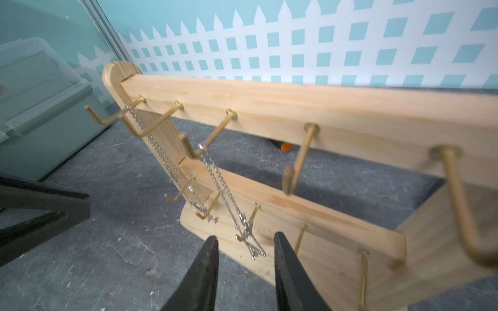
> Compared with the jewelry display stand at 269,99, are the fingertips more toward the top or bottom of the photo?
bottom
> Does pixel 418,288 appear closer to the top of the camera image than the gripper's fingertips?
no
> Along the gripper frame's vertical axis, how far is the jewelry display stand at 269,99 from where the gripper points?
up 7.2 centimeters
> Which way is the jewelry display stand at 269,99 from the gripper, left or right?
right
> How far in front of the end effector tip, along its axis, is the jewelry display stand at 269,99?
1.7 centimeters
